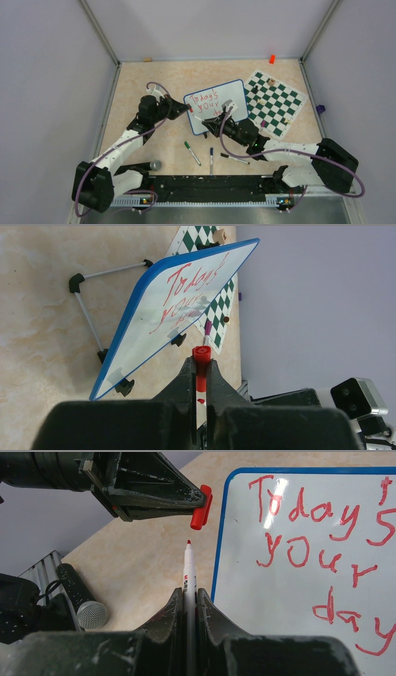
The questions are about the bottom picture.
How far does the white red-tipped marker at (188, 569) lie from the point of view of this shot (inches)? 6.0 inches.
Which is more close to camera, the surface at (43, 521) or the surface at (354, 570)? The surface at (354, 570).
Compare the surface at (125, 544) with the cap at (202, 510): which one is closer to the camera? The cap at (202, 510).
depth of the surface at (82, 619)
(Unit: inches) 13.9 inches.
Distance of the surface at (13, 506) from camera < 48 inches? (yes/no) Yes.
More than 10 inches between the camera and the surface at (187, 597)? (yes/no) No.
